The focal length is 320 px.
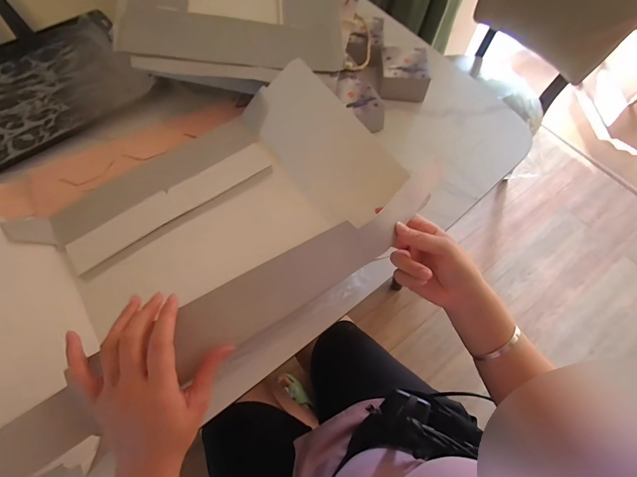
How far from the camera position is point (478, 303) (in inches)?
13.65

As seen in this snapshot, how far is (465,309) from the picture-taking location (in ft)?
1.151

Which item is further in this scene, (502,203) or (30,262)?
(502,203)

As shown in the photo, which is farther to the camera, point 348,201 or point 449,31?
point 449,31

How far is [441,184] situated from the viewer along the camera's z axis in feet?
1.739

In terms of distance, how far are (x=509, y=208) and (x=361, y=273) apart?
115.2 cm

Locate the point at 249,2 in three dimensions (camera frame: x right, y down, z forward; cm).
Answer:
(-11.6, -39.7, 53.6)

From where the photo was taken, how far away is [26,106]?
21.96 inches

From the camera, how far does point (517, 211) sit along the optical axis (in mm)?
1287

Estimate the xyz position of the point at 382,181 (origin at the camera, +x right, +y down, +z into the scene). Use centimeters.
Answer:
(9.0, -8.0, 44.9)

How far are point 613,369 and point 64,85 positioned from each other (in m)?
1.578

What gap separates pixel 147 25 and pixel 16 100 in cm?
29.6

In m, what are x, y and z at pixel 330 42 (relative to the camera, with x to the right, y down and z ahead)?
(0.020, -0.330, 0.536)

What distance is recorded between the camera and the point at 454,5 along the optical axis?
1.320 metres

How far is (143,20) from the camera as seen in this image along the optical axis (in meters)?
0.481

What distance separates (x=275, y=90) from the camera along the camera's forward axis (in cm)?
49.6

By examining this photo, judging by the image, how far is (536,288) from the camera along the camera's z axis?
114.8cm

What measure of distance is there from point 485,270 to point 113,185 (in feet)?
3.948

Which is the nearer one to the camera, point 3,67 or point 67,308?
point 67,308

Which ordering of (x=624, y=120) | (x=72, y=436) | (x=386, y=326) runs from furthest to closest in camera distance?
(x=624, y=120) → (x=386, y=326) → (x=72, y=436)

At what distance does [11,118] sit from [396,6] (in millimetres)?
1420

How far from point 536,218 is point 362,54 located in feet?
3.496

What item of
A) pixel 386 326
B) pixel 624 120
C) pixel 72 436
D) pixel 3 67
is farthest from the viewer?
pixel 624 120
